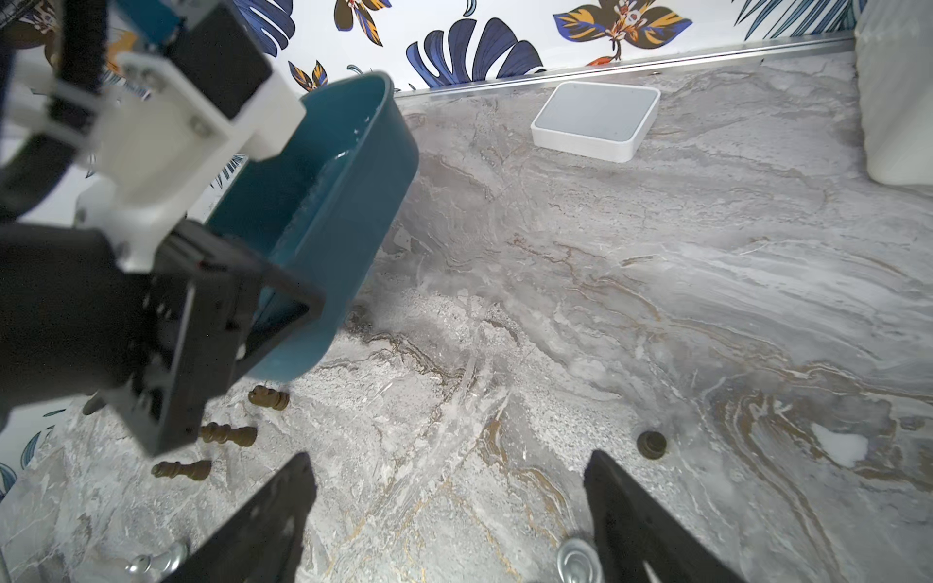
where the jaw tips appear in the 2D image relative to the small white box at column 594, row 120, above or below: Below
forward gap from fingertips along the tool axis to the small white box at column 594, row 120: 294 mm
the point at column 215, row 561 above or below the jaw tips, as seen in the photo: Below
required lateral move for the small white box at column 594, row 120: Right
